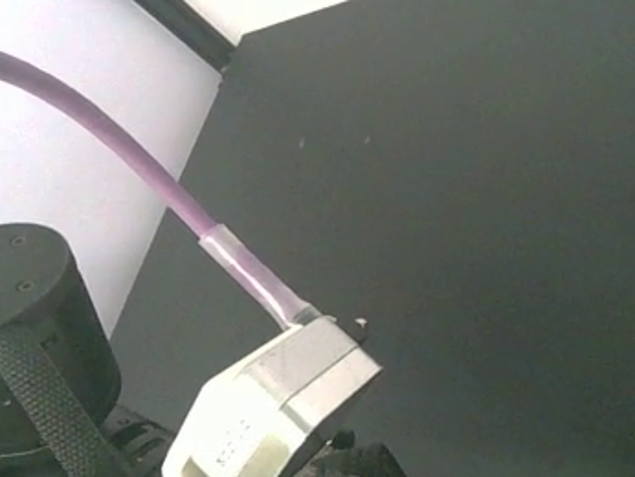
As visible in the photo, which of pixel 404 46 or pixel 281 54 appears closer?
pixel 404 46

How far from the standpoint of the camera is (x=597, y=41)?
20.32 inches

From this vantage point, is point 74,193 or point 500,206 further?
point 74,193

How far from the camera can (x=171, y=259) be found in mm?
755

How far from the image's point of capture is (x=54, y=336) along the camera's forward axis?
21.1 cm

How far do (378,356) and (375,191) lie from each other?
0.489 feet

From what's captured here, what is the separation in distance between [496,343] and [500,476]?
3.28 inches

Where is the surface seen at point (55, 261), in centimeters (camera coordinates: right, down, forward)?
(-8.0, 0.7, 22.0)

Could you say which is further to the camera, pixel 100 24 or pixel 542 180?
pixel 100 24

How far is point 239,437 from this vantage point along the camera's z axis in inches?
7.18

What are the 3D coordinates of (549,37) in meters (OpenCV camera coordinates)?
(0.177, -0.152, 0.548)

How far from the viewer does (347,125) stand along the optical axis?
663 mm

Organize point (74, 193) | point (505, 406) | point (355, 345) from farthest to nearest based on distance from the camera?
point (74, 193), point (505, 406), point (355, 345)

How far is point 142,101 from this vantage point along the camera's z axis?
0.850 meters

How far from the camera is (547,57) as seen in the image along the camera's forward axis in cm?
53.9

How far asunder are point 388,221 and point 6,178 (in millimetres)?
417

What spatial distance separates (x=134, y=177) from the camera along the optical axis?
2.765 ft

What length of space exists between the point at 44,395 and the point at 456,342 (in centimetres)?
31.2

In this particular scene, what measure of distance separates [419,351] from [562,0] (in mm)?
295

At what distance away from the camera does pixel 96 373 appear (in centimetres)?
23.0

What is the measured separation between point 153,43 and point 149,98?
2.59 inches

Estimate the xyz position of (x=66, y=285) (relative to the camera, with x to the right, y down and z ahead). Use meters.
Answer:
(-0.075, 0.014, 0.215)

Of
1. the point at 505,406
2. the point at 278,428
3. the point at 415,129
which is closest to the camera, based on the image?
the point at 278,428
